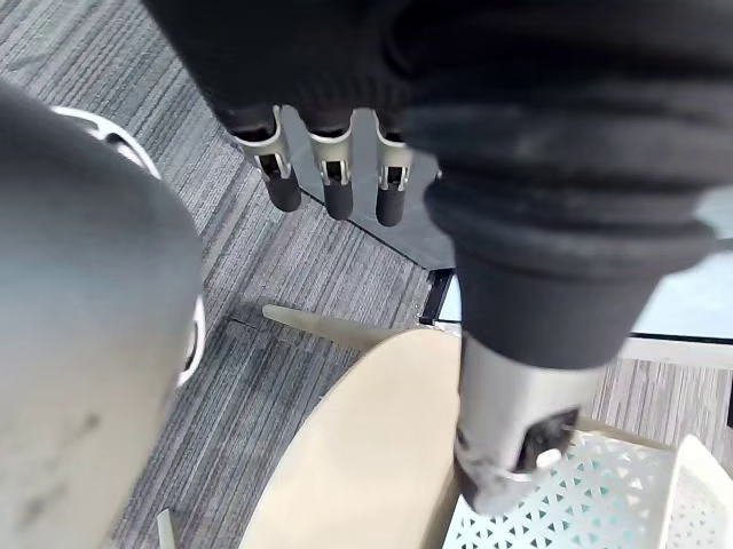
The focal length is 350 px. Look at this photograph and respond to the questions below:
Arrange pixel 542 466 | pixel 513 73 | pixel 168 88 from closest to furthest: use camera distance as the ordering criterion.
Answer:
1. pixel 513 73
2. pixel 542 466
3. pixel 168 88

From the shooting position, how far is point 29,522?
0.075m

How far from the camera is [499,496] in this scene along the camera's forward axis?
88 millimetres

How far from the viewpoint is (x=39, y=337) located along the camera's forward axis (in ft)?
0.234

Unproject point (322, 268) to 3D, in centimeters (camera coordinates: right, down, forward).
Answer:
(-10.3, -3.3, 66.3)

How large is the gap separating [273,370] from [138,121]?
0.440m

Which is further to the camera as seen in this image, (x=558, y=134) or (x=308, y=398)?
(x=308, y=398)

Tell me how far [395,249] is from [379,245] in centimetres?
4.2

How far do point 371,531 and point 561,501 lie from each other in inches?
5.14

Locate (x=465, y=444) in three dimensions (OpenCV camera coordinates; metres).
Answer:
(0.022, 0.039, 0.086)

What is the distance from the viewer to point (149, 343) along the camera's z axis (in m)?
0.093

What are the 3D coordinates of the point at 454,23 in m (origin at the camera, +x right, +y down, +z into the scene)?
(0.009, -0.029, 0.038)

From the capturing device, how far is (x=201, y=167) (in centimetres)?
56.0

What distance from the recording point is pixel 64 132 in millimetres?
79

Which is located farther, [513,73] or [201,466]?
[201,466]

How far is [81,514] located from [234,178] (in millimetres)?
579

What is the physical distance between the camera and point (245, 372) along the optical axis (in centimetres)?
58.1

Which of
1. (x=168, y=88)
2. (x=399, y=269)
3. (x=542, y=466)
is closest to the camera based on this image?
(x=542, y=466)

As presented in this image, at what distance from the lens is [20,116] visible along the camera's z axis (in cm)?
7.1

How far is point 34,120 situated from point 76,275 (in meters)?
0.034

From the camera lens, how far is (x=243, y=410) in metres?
0.577

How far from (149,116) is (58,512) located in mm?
605
